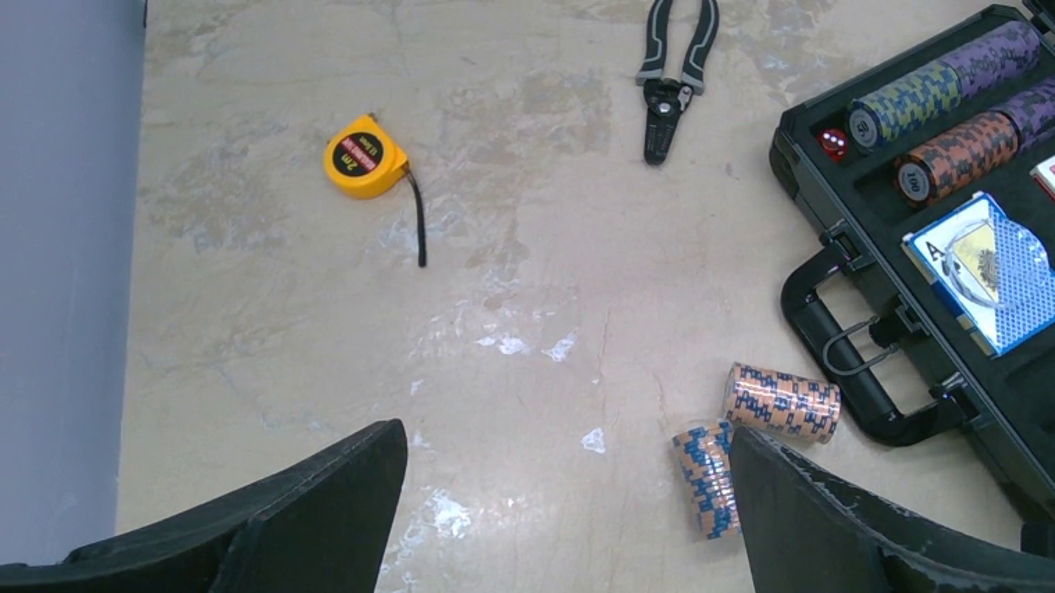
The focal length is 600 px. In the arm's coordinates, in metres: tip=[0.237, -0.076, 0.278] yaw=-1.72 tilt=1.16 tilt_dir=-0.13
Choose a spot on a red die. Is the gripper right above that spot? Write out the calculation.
Red die: pixel (833, 139)
Going straight down, the gripper lands at: (604, 498)
Offset right in the picture ≈ 0.163 m
Offset up in the picture ≈ 0.240 m
Picture right, in the arm's axes = (cos(yaw), sin(yaw)) = (cos(-1.72), sin(-1.72)) = (-0.149, -0.989)
Picture up, in the arm's axes = (-sin(yaw), cos(yaw)) = (0.989, -0.149)
Move = offset right × picture right + offset up × picture up = 0.163 × (-0.149, -0.989) + 0.240 × (0.989, -0.149) = (0.213, -0.197) m
Goal = tip + move = (0.237, -0.076) + (0.213, -0.197) = (0.450, -0.273) m
Length of the move = √(0.213² + (-0.197)²) = 0.290 m
Lined up (within 0.02 m)? 0.290 ≥ 0.02, so no
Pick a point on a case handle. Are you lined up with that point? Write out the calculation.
Case handle: pixel (898, 429)
Going straight down, the gripper lands at: (604, 498)
Offset right in the picture ≈ 0.191 m
Offset up in the picture ≈ 0.041 m
Picture right, in the arm's axes = (cos(yaw), sin(yaw)) = (cos(-1.72), sin(-1.72)) = (-0.149, -0.989)
Picture up, in the arm's axes = (-sin(yaw), cos(yaw)) = (0.989, -0.149)
Move = offset right × picture right + offset up × picture up = 0.191 × (-0.149, -0.989) + 0.041 × (0.989, -0.149) = (0.012, -0.195) m
Goal = tip + move = (0.237, -0.076) + (0.012, -0.195) = (0.249, -0.271) m
Length of the move = √(0.012² + (-0.195)²) = 0.195 m
Lined up (within 0.02 m)? 0.195 ≥ 0.02, so no
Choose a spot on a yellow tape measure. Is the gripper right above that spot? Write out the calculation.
Yellow tape measure: pixel (366, 163)
Going straight down, the gripper lands at: (604, 498)
Offset right in the picture ≈ -0.183 m
Offset up in the picture ≈ 0.249 m
Picture right, in the arm's axes = (cos(yaw), sin(yaw)) = (cos(-1.72), sin(-1.72)) = (-0.149, -0.989)
Picture up, in the arm's axes = (-sin(yaw), cos(yaw)) = (0.989, -0.149)
Move = offset right × picture right + offset up × picture up = -0.183 × (-0.149, -0.989) + 0.249 × (0.989, -0.149) = (0.274, 0.144) m
Goal = tip + move = (0.237, -0.076) + (0.274, 0.144) = (0.511, 0.068) m
Length of the move = √(0.274² + 0.144²) = 0.310 m
Lined up (within 0.02 m)? 0.310 ≥ 0.02, so no
